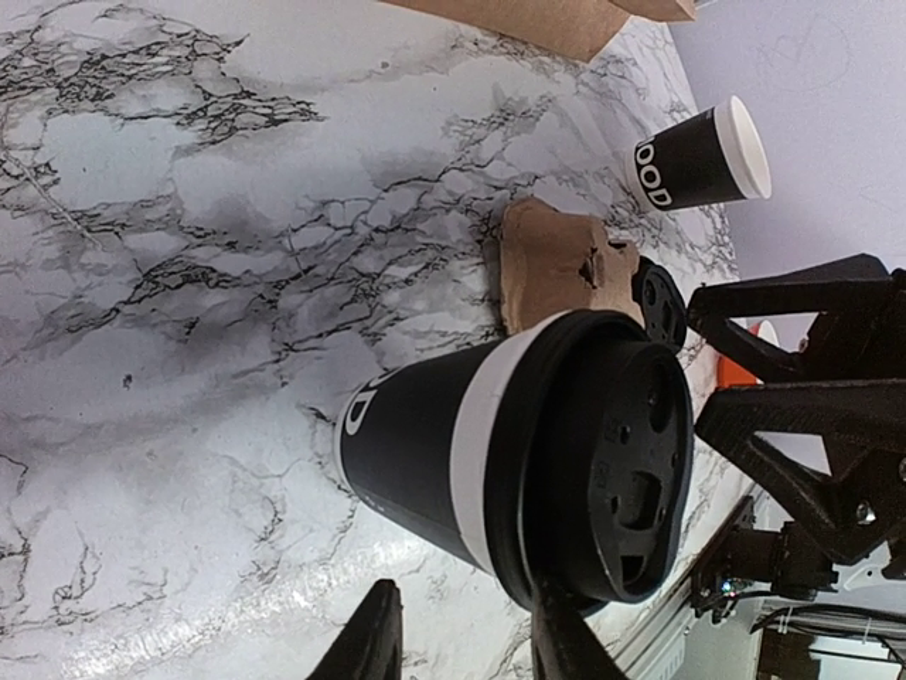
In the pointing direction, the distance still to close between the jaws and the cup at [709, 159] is 11 in.
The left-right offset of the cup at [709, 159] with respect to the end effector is 7 in right.
